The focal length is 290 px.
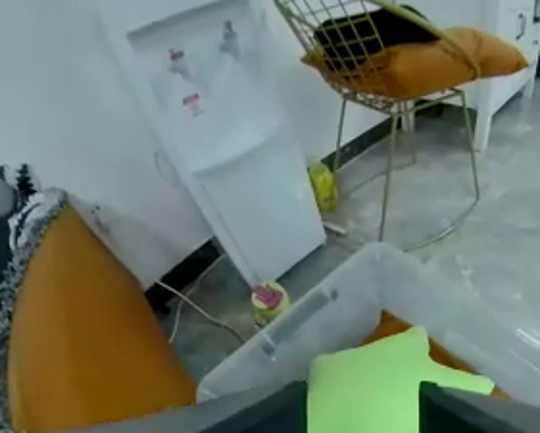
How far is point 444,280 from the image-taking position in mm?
406

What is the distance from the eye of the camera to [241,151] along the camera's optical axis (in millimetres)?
641

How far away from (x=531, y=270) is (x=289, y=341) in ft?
2.325

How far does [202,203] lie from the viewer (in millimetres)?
673

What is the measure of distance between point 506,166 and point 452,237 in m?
0.511

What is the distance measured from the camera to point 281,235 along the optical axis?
0.829 m

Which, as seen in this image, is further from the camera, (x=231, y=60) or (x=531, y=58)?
(x=531, y=58)

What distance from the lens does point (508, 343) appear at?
314mm

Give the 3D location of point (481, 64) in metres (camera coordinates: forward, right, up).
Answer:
(0.467, 0.414, 0.339)

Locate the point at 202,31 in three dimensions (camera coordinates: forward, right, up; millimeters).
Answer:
(518, -140, 337)

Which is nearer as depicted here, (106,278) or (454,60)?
(454,60)

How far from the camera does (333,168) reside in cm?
125.4

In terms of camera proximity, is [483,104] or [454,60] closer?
[454,60]

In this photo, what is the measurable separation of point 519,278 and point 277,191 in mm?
717

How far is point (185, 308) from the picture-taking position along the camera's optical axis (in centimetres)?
97.4

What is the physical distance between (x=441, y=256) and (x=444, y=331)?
378mm

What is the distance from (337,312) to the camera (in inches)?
20.58
